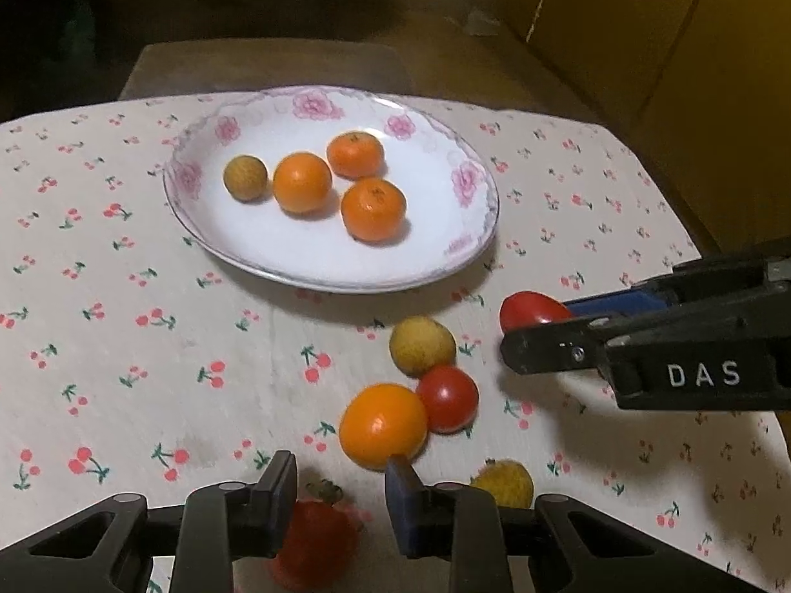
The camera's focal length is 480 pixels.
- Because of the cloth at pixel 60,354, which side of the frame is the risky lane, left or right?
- Left
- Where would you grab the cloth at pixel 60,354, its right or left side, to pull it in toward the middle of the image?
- Right
